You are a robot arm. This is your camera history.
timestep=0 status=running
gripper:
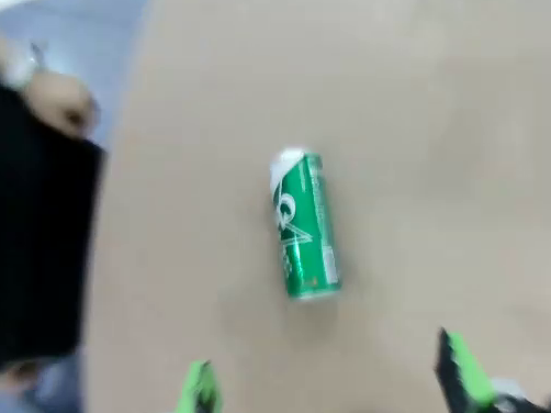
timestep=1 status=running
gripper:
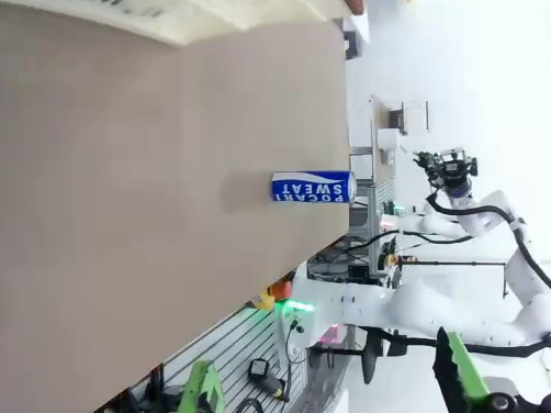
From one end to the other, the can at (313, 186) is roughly 13 cm.
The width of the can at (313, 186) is 5 cm.
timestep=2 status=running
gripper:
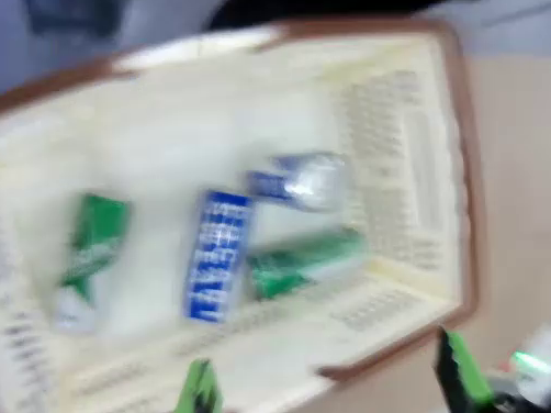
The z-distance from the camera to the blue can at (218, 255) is 39 cm.
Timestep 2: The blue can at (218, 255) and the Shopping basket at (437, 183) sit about 22 cm from each other.
